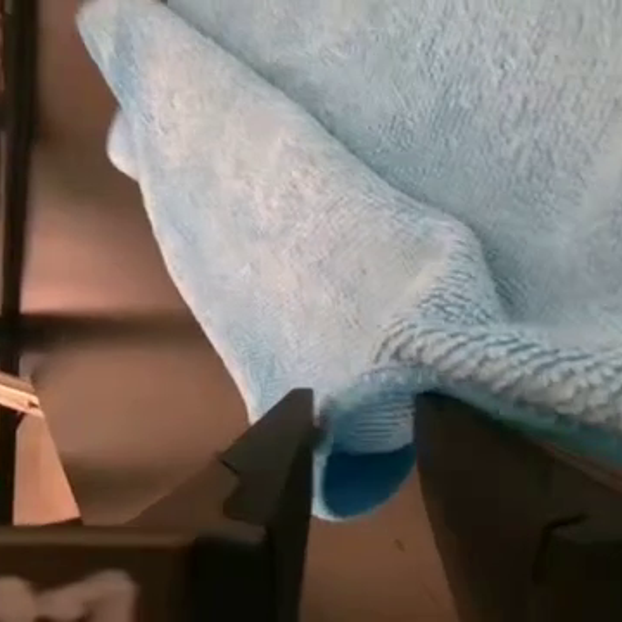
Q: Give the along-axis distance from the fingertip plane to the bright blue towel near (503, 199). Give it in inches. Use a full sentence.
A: Counting only the direction the gripper points, the bright blue towel near (503, 199) is ahead of the jaw tips by 0.8 inches.
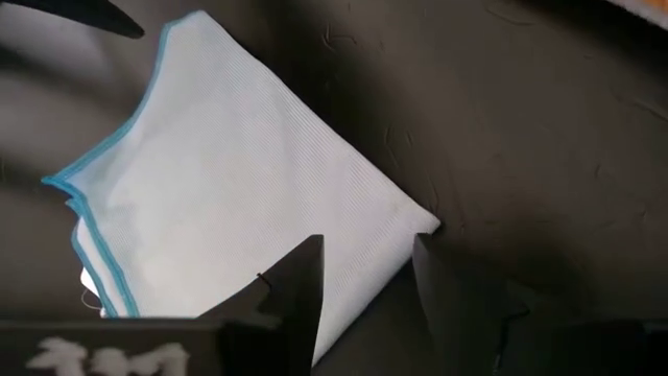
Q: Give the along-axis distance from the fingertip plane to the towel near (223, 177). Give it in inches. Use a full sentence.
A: Counting only the direction the gripper points, the towel near (223, 177) is ahead of the jaw tips by 3.7 inches.
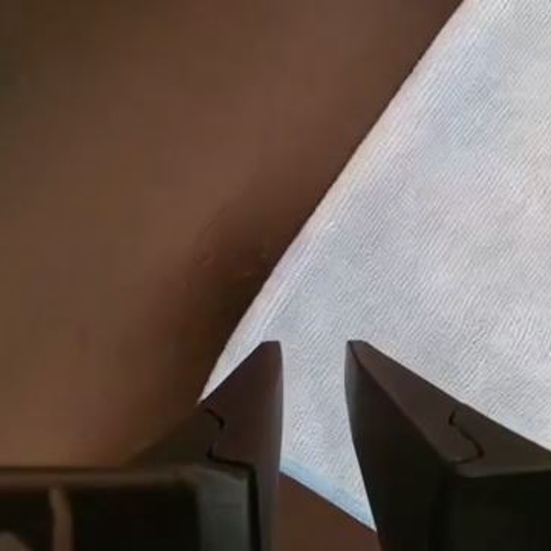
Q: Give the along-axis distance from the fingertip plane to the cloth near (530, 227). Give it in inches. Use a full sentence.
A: Counting only the direction the gripper points, the cloth near (530, 227) is ahead of the jaw tips by 3.7 inches.
